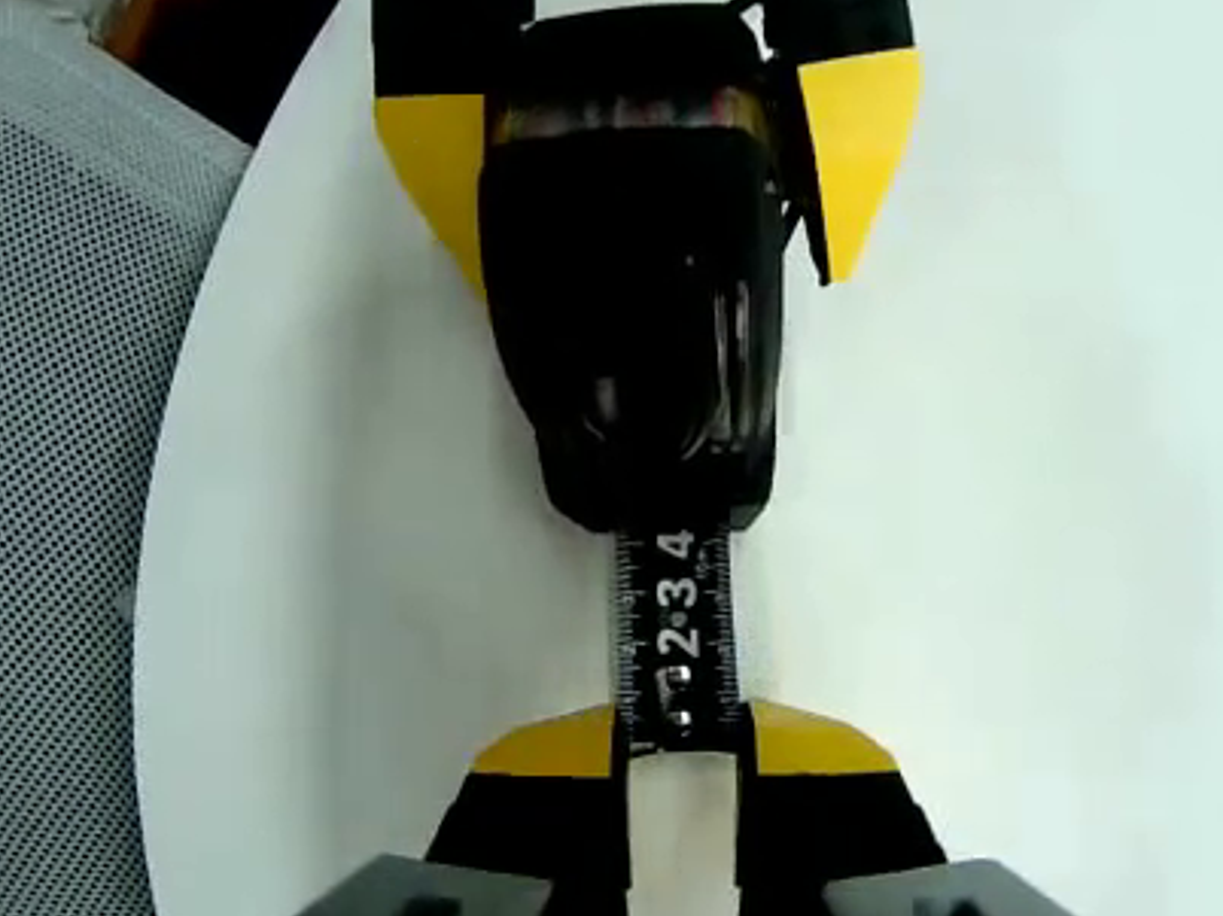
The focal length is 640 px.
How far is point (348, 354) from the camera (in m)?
0.167
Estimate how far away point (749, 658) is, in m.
0.129
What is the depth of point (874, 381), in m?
0.150
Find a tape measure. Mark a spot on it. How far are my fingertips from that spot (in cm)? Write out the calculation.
Where the fingertips would meet: pixel (709, 703), depth: about 12.5 cm
Tape measure: pixel (676, 704), depth: about 11.5 cm
Forward = object depth - fingertip depth = 11.5 - 12.5 = -1.0 cm
Right of the fingertips: about -0.7 cm
Down from the fingertips: about -0.5 cm
Straight-line distance = sqrt(forward^2 + right^2 + down^2) = sqrt((-1.0)^2 + (-0.7)^2 + (-0.5)^2) = 1.3 cm
